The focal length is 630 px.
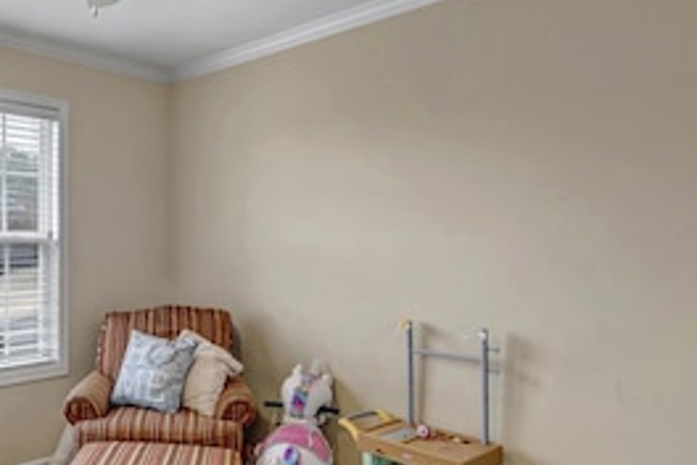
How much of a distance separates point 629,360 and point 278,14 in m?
2.14

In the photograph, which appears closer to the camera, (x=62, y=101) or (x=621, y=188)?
(x=621, y=188)

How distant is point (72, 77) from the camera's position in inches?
137

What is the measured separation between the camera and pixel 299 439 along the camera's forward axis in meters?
2.89

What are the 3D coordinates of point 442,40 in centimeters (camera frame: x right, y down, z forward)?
(36, -86, 306)

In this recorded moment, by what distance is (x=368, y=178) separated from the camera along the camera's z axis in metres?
3.27

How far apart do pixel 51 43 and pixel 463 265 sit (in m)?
2.49

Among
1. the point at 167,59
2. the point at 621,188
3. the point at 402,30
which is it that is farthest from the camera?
the point at 167,59

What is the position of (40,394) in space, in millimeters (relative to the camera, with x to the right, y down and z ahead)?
(-1762, 945, 3301)

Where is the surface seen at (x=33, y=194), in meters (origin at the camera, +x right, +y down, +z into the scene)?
(-1.84, -0.22, 3.34)

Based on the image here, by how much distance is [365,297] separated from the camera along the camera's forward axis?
129 inches

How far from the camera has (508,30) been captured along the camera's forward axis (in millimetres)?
2902

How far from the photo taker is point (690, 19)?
2.57 metres

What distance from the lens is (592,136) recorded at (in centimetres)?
273

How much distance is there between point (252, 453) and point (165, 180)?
1810 millimetres

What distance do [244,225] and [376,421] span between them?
1.34m

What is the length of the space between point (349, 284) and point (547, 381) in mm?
979

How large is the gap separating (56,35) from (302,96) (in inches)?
55.9

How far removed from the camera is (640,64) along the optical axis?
2649 mm

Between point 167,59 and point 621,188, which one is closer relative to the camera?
point 621,188

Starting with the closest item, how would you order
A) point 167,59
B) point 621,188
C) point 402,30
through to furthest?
point 621,188
point 402,30
point 167,59

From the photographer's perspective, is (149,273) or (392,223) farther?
(149,273)

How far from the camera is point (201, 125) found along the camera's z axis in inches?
155
